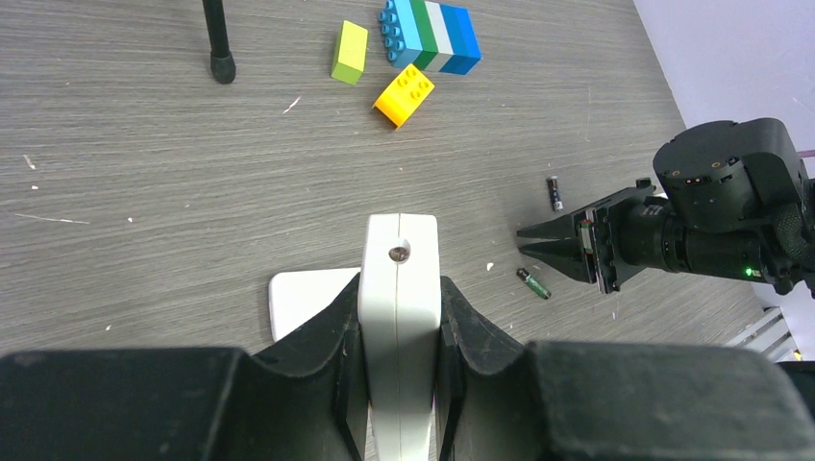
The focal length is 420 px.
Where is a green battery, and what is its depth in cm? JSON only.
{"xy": [525, 276], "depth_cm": 43.4}
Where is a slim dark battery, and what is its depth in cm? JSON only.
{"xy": [553, 178], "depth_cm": 49.6}
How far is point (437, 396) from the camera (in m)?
0.109
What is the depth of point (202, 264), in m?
0.298
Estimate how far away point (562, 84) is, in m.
0.570
